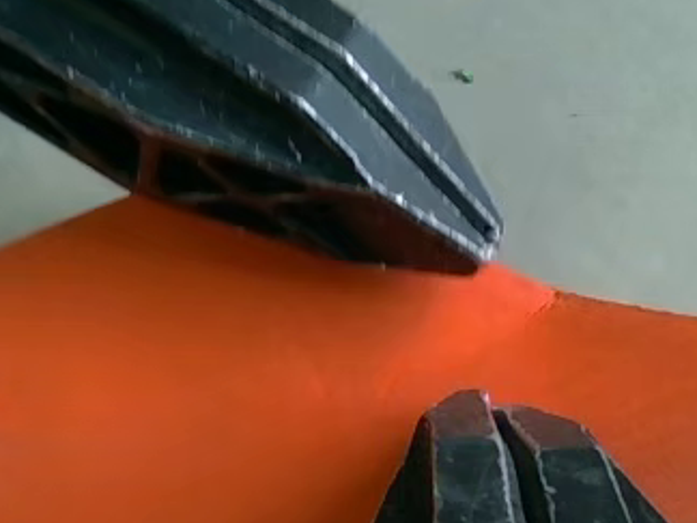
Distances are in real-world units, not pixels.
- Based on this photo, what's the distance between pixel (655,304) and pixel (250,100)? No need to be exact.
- Approx. 58 millimetres.
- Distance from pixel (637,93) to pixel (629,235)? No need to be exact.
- Approx. 30 millimetres.
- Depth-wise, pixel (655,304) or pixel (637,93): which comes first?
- Pixel (655,304).
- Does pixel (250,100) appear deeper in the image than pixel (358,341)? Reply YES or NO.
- NO.
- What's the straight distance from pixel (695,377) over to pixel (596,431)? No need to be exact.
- Approx. 14 millimetres.
